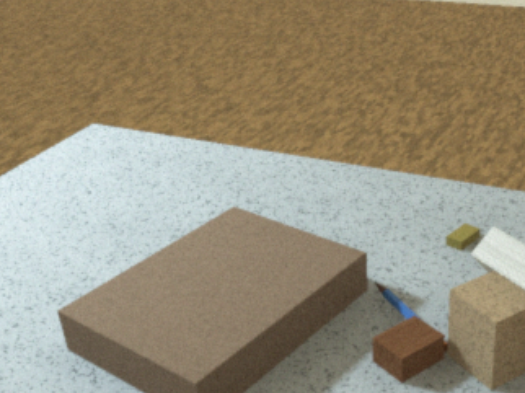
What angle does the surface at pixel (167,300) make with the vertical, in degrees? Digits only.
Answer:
90
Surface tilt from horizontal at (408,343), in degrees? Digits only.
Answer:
1
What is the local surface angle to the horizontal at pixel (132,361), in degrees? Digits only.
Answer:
89
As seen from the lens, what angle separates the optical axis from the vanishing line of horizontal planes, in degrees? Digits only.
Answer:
27
